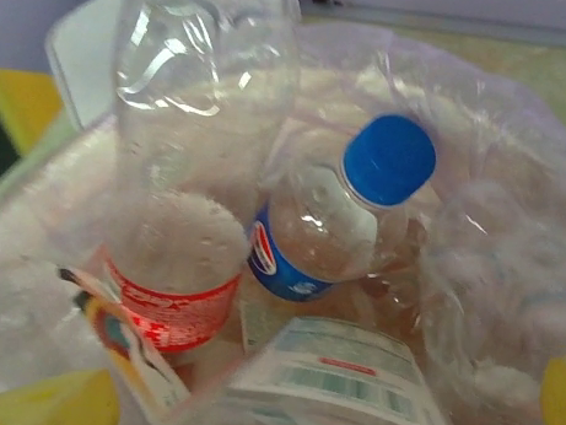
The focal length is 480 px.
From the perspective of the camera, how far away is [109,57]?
54.8 centimetres

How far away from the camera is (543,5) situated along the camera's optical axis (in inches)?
19.03

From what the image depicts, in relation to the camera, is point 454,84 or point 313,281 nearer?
point 454,84

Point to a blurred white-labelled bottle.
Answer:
[334,389]

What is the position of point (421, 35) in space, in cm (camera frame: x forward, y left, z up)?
(54.0, -16.2, 20.7)

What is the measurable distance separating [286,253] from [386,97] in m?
0.080

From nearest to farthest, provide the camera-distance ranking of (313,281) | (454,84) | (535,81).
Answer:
1. (454,84)
2. (313,281)
3. (535,81)

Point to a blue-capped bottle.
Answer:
[341,211]

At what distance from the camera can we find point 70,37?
58.4 centimetres

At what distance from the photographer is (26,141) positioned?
0.189 meters

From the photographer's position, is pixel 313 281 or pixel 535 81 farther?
pixel 535 81

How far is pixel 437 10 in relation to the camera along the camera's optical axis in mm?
554

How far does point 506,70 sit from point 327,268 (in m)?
0.396

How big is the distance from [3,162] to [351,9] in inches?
20.38

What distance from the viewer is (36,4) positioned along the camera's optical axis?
28.98 inches

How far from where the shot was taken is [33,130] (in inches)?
7.51

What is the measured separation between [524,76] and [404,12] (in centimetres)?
17.4

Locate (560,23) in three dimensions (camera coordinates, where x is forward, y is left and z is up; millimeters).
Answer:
(493, -304, 207)

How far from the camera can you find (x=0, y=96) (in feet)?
0.591
